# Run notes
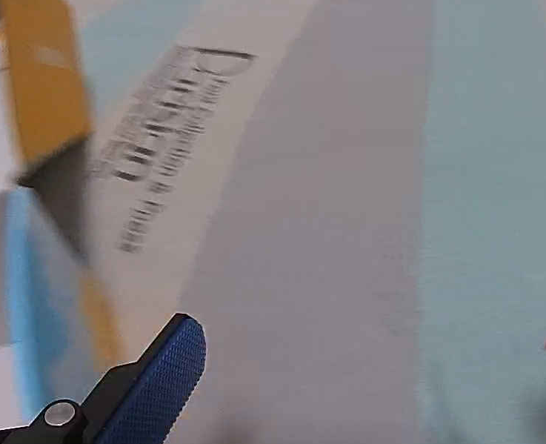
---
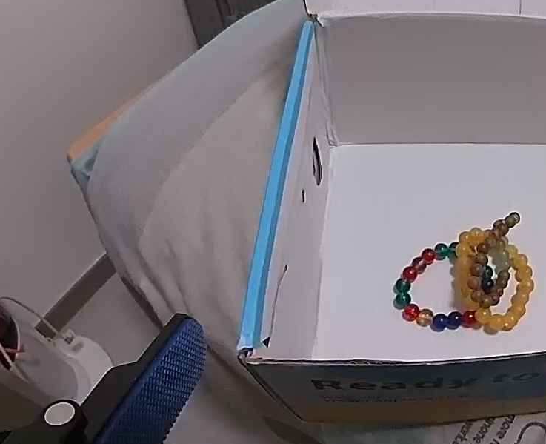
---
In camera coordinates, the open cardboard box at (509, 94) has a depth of 0.310 m.
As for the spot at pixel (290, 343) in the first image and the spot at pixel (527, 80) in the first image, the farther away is the spot at pixel (527, 80) in the first image.
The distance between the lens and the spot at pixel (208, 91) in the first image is 0.430 m.
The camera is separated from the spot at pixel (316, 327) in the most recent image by 0.288 m.
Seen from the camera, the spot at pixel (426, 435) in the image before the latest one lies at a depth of 0.218 m.
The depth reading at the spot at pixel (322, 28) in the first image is 0.489 m.
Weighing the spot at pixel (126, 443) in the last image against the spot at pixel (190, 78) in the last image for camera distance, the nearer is the spot at pixel (126, 443) in the last image.
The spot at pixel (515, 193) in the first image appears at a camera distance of 0.313 m.
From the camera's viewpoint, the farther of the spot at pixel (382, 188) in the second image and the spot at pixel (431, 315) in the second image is the spot at pixel (382, 188) in the second image.
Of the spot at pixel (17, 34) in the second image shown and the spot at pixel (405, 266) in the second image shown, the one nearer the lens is the spot at pixel (405, 266) in the second image shown.
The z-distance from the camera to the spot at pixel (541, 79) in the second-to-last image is 0.401 m.
